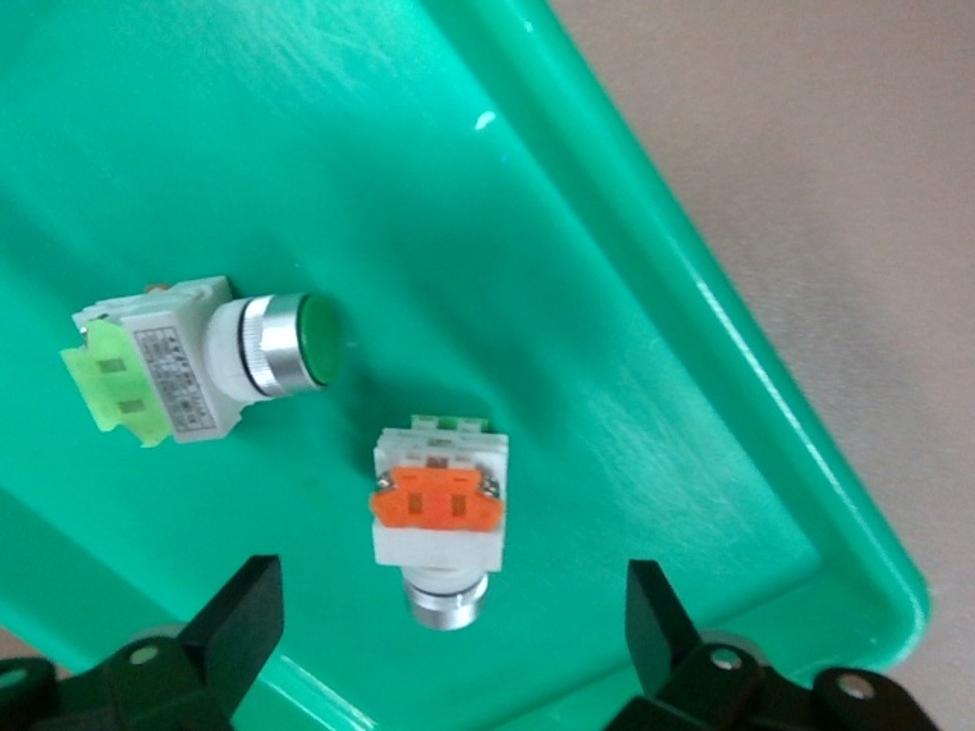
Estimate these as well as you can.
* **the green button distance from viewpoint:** 6.2 inches
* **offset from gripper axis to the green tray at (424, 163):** left by 0.3 inches, up by 4.6 inches
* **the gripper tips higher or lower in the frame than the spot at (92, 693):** higher
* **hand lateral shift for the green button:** left by 1.4 inches
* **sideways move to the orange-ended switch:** left by 0.2 inches
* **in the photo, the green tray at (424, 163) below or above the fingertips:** above
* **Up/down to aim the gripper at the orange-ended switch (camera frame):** up
